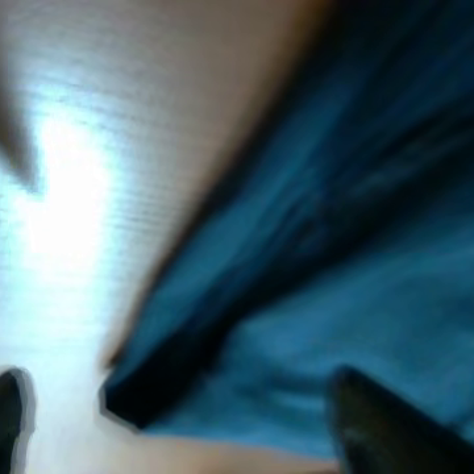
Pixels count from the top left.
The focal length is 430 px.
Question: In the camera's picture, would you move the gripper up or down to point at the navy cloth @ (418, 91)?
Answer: Head up to aim at the navy cloth.

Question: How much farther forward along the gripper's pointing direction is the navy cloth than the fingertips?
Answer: I'd say 2 inches.

